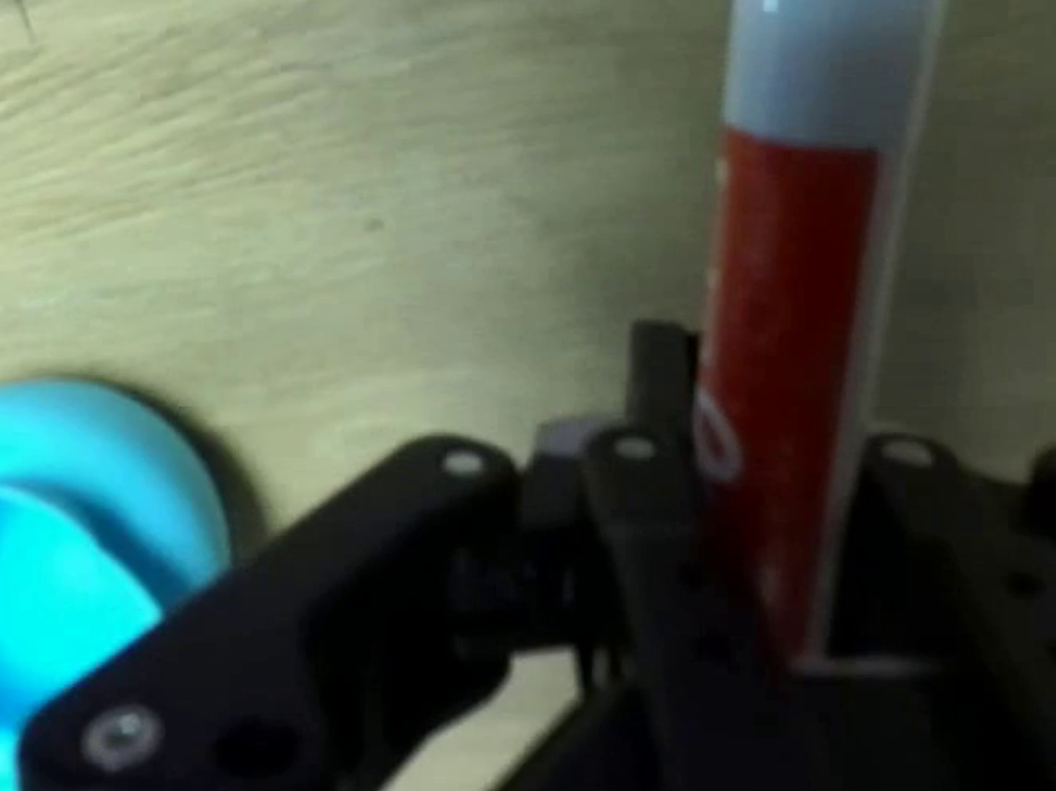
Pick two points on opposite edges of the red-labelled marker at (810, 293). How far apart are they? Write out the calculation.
Real span ≈ 1.7 cm
Opposite edges: (711, 283), (884, 302)
Span in pixels = √((884 − 711)² + (302 − 283)²) = 174 px
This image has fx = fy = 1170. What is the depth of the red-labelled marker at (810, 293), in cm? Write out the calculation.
Distance = focal length × real span / span in pixels = 1170 × 1.7 / 174 = 11.4 cm
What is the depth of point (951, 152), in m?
0.273
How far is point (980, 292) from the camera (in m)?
0.287
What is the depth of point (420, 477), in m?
0.119
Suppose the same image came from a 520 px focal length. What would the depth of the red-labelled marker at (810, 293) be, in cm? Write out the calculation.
Distance = focal length × real span / span in pixels = 520 × 1.7 / 174 = 5.1 cm
